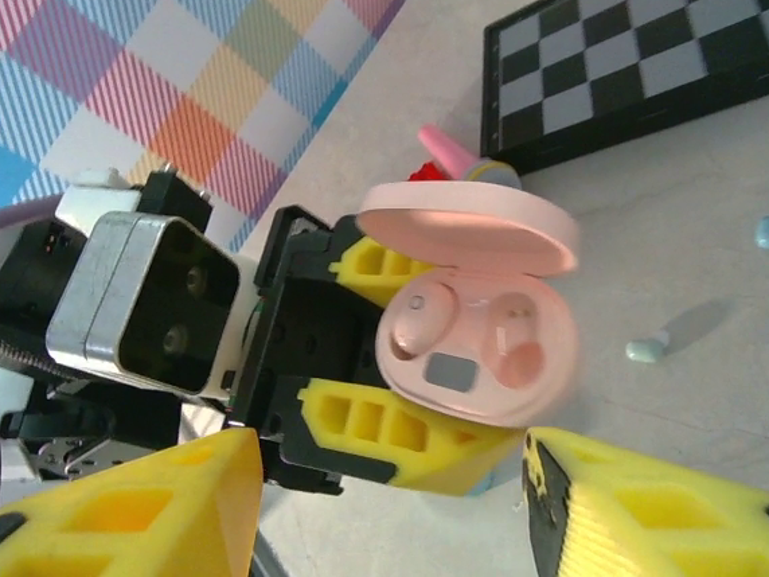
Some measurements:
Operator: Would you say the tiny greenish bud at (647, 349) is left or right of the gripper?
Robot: The tiny greenish bud at (647, 349) lies to the gripper's right.
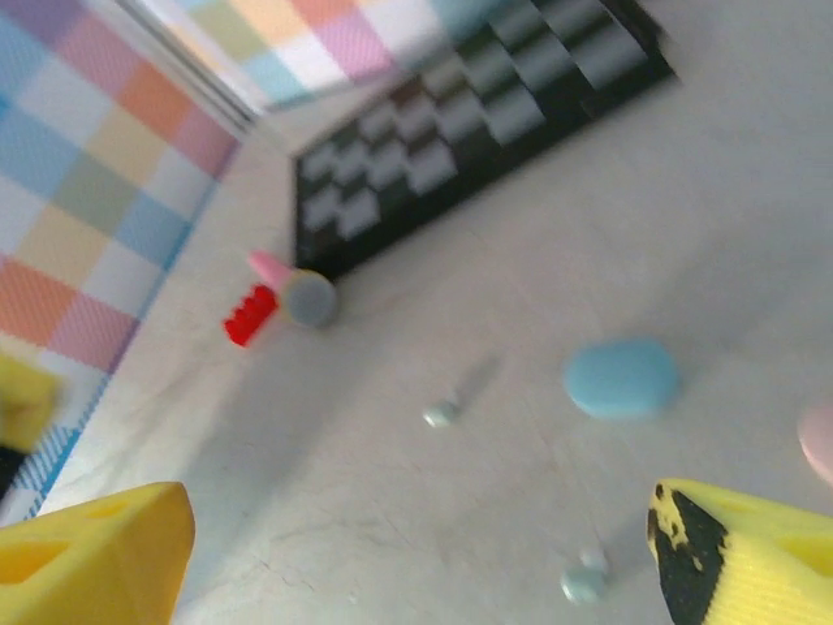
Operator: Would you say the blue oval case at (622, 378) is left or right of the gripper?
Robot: The blue oval case at (622, 378) lies to the gripper's right.
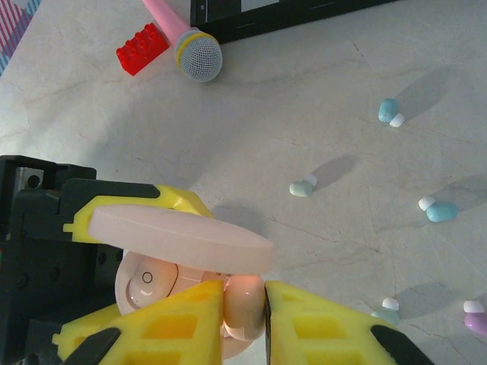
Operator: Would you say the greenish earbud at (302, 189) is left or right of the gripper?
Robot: The greenish earbud at (302, 189) lies to the gripper's right.
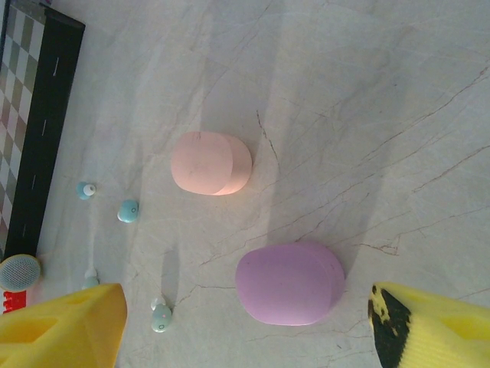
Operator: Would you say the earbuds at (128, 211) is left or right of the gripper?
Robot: The earbuds at (128, 211) lies to the gripper's left.
